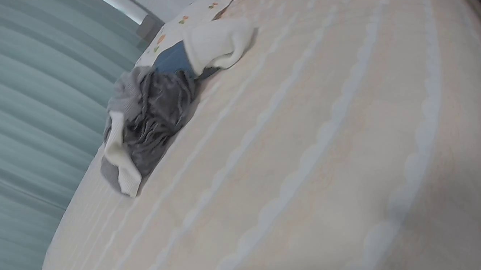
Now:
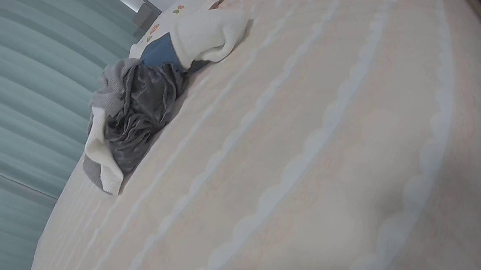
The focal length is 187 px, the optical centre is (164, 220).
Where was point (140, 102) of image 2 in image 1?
[157, 107]
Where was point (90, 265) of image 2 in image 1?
[109, 265]
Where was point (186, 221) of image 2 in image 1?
[212, 213]
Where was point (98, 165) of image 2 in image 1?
[116, 168]
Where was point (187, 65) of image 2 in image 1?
[199, 72]
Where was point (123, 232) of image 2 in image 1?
[144, 230]
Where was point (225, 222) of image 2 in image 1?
[250, 209]
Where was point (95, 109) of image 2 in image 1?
[113, 113]
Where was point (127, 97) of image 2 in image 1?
[145, 102]
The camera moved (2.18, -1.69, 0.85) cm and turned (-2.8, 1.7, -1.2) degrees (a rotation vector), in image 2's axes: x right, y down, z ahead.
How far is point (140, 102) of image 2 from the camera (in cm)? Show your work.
Match in image 1: (157, 107)
Lens distortion: too large to triangulate
Depth ≈ 27.3 cm
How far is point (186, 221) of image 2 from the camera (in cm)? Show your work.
Match in image 1: (212, 213)
Lens distortion: small
With the camera's turn undone = (212, 213) rotated by (2.8, -1.7, 1.2) degrees = (206, 205)
Disparity in x = 206 − 186 = 20 px
Pixels from centre = 206 − 164 = 42 px
Depth = (focal length × move right − pixels from centre × move ahead) / disparity = (187 × 2.18 − 42 × 0.85) / 20 = (407.66 − 35.7) / 20 = 371.96 / 20 = 18.6 cm
